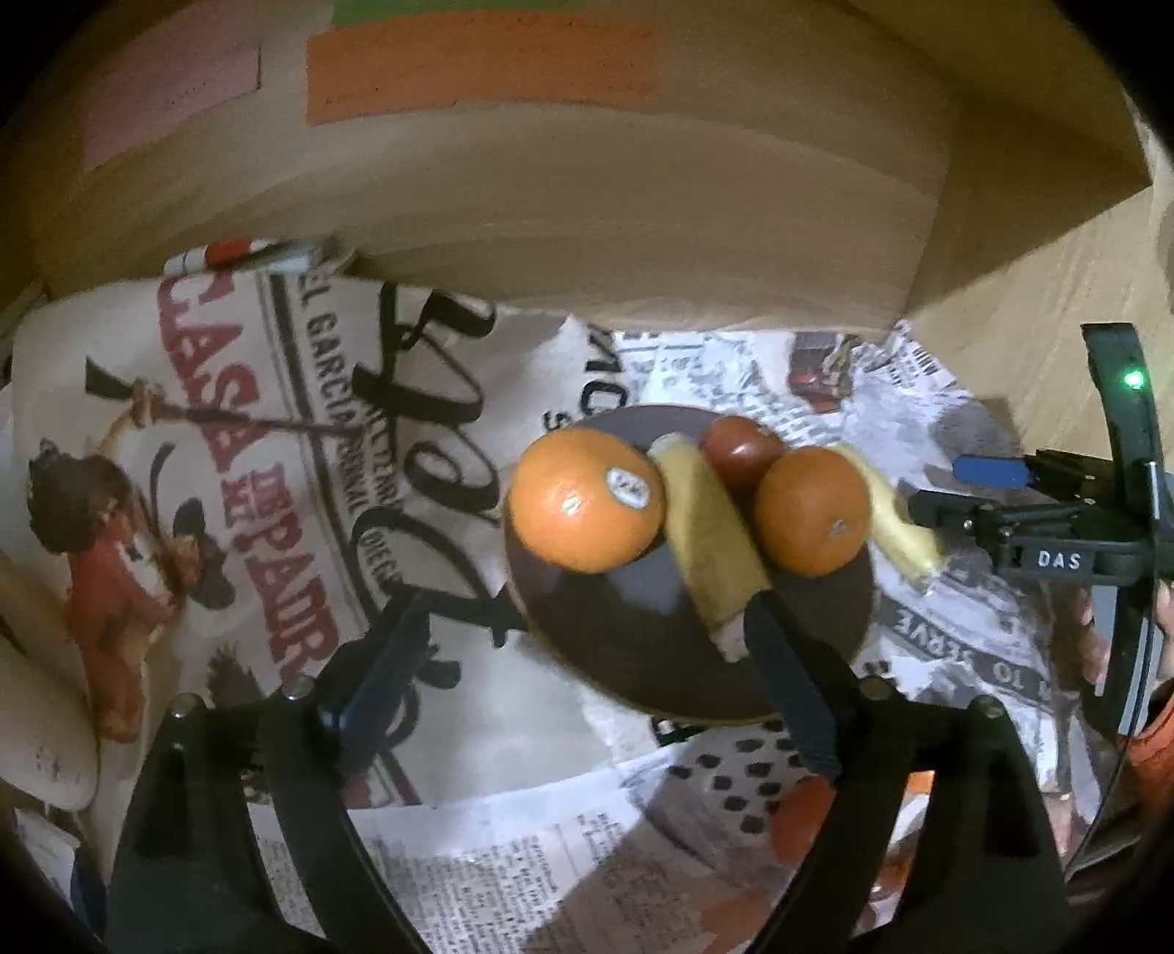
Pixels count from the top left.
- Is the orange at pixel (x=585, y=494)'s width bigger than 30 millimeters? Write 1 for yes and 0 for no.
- 1
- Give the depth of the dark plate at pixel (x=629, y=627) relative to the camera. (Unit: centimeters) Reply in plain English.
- The dark plate at pixel (x=629, y=627) has a depth from the camera of 19.0 centimeters.
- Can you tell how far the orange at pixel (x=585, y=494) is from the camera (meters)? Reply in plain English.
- The range from the camera to the orange at pixel (x=585, y=494) is 0.174 meters.
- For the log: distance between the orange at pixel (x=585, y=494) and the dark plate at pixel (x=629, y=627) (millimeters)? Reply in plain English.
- The real-world distance between the orange at pixel (x=585, y=494) and the dark plate at pixel (x=629, y=627) is approximately 65 millimeters.
